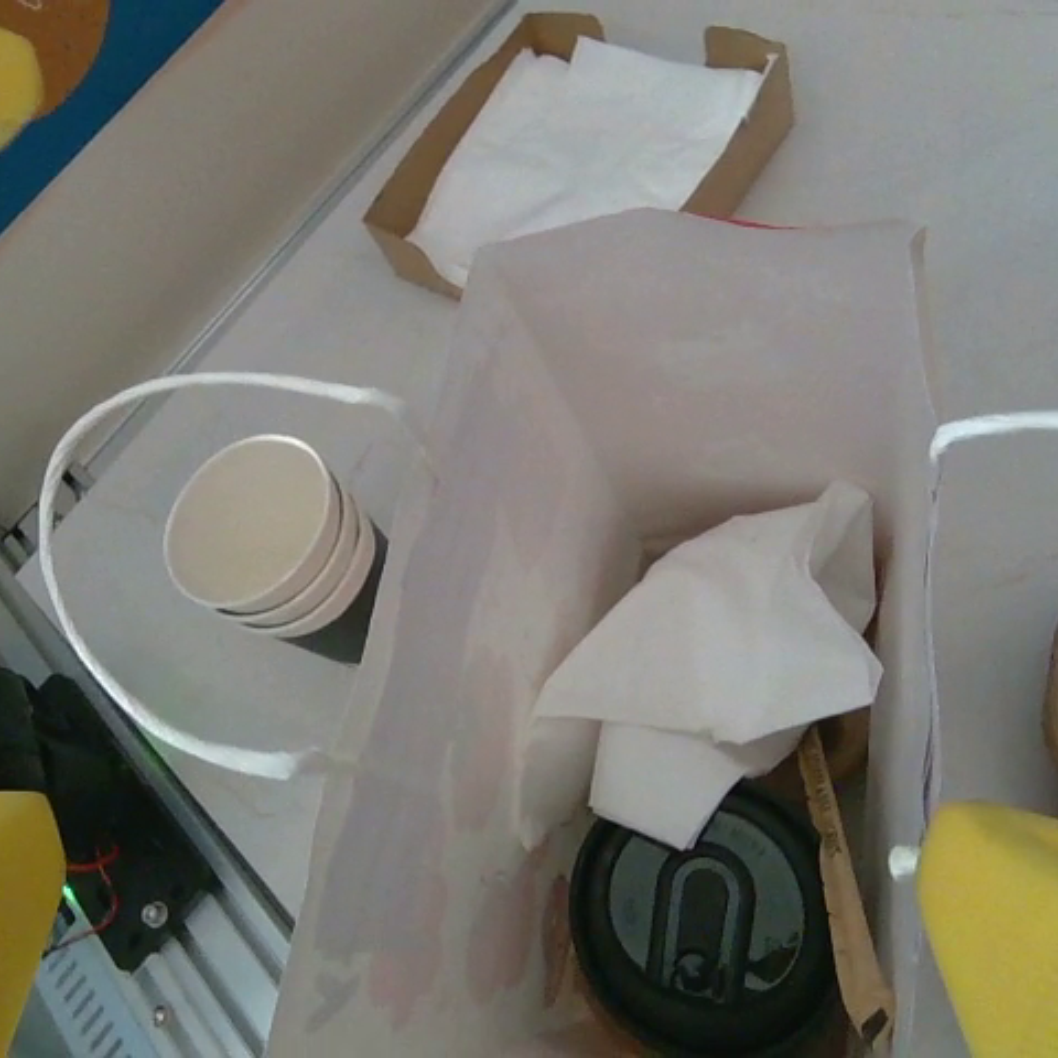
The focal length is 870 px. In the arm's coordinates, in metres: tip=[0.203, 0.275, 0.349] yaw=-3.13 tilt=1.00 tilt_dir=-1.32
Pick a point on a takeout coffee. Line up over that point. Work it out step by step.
Takeout coffee: at (713, 915)
Spot straight below the gripper: (715, 935)
Gap right in the image ≈ 0.000 m
Gap up in the image ≈ 0.006 m
Image right, in the arm's axes = (cos(yaw), sin(yaw)) = (cos(-3.13), sin(-3.13)) = (-1.000, -0.012)
Image up, in the arm's axes = (-sin(yaw), cos(yaw)) = (0.012, -1.000)
Move = gap right * image right + gap up * image up = 0.000 * (-1.000, -0.012) + 0.006 * (0.012, -1.000) = (0.000, -0.006) m
Target = tip + move = (0.203, 0.275) + (0.000, -0.006) = (0.203, 0.269) m
Distance to move = sqrt(0.000^2 + (-0.006)^2) = 0.006 m
Lined up to begin with (within 0.02 m)? 0.006 < 0.02, so yes
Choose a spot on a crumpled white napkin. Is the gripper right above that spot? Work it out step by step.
Crumpled white napkin: at (728, 662)
Spot straight below the gripper: (715, 935)
Gap right in the image ≈ 0.013 m
Gap up in the image ≈ 0.091 m
Image right, in the arm's axes = (cos(yaw), sin(yaw)) = (cos(-3.13), sin(-3.13)) = (-1.000, -0.012)
Image up, in the arm's axes = (-sin(yaw), cos(yaw)) = (0.012, -1.000)
Move = gap right * image right + gap up * image up = 0.013 * (-1.000, -0.012) + 0.091 * (0.012, -1.000) = (-0.012, -0.091) m
Target = tip + move = (0.203, 0.275) + (-0.012, -0.091) = (0.191, 0.184) m
Distance to move = sqrt((-0.012)^2 + (-0.091)^2) = 0.092 m
Lined up (within 0.02 m)? 0.092 >= 0.02, so no
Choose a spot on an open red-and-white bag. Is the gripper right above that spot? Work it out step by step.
Open red-and-white bag: at (657, 375)
Spot straight below the gripper: (715, 935)
Gap right in the image ≈ 0.008 m (measured parallel to the ground, though from here the point appears left of the landing spot)
Gap up in the image ≈ 0.160 m
Image right, in the arm's axes = (cos(yaw), sin(yaw)) = (cos(-3.13), sin(-3.13)) = (-1.000, -0.012)
Image up, in the arm's axes = (-sin(yaw), cos(yaw)) = (0.012, -1.000)
Move = gap right * image right + gap up * image up = 0.008 * (-1.000, -0.012) + 0.160 * (0.012, -1.000) = (-0.006, -0.160) m
Target = tip + move = (0.203, 0.275) + (-0.006, -0.160) = (0.197, 0.115) m
Distance to move = sqrt((-0.006)^2 + (-0.160)^2) = 0.160 m
Lined up (within 0.02 m)? 0.160 >= 0.02, so no
